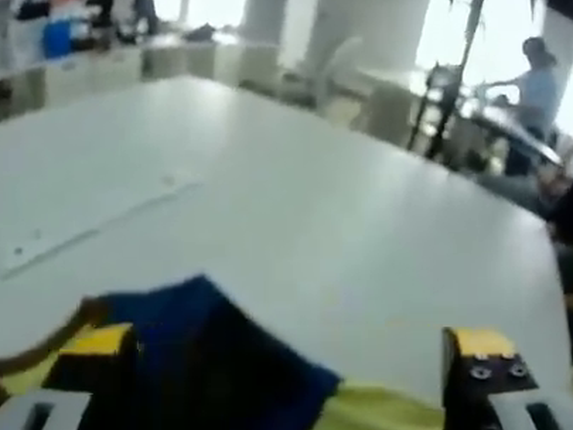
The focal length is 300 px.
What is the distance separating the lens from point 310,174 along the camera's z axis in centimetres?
48.4

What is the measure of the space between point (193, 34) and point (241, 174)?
2634 millimetres

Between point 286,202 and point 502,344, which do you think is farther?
point 286,202

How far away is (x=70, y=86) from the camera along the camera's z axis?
60.01 inches

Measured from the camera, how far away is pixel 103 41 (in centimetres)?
165.2

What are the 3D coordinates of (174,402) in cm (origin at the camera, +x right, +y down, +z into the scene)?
(-7.6, 12.9, 16.7)

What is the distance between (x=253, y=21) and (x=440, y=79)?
347.4cm

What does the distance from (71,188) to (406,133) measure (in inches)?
88.11

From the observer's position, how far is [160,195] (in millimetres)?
373

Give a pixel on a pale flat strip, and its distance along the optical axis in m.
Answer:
(91, 229), 0.296 m

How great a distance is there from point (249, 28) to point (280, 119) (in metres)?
4.155

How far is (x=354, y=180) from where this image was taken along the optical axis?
0.494 m

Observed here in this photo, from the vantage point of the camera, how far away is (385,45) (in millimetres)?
4072

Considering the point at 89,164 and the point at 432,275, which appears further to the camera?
the point at 89,164

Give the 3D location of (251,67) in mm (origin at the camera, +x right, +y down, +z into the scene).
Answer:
(-397, -1655, 3079)

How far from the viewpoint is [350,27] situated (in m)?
4.207

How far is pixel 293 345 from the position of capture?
0.235 metres

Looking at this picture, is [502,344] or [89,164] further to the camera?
[89,164]
